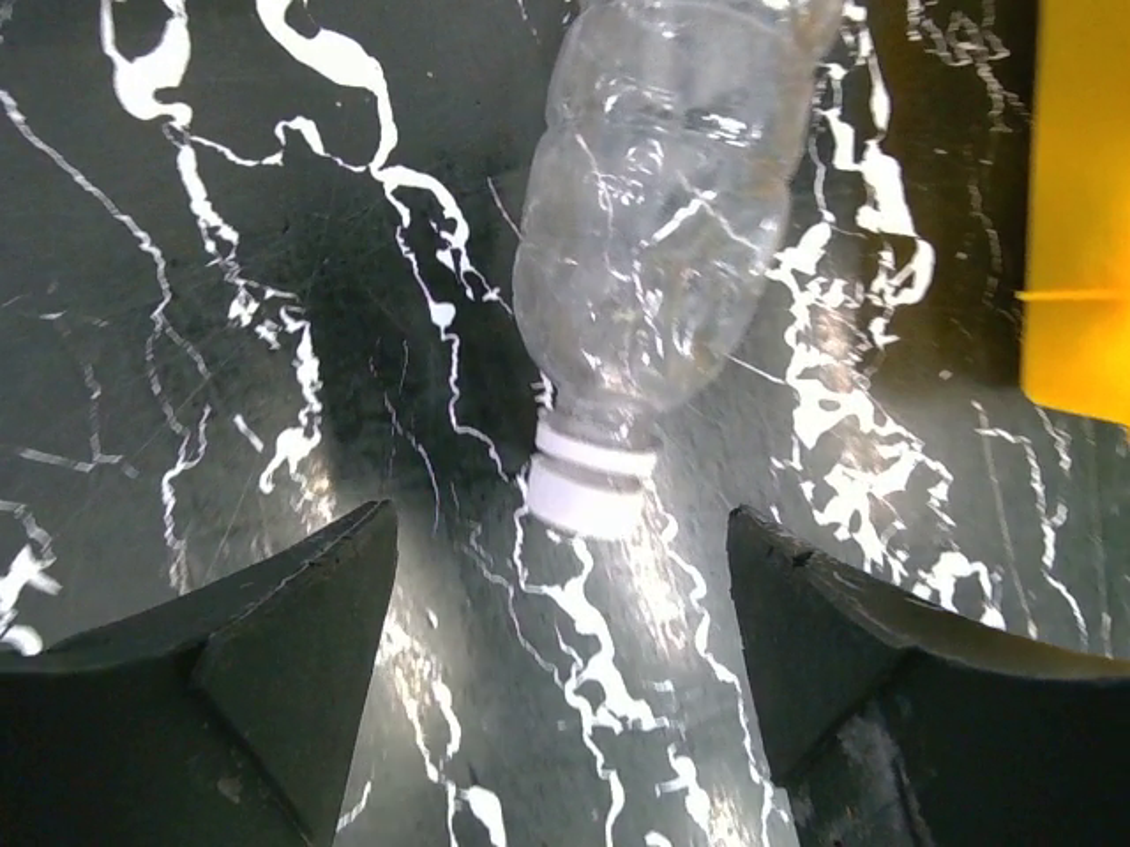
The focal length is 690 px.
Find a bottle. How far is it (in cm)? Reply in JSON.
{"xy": [680, 97], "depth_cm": 13.9}
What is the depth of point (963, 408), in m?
0.233
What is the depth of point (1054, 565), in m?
0.254
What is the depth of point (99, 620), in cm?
19.4
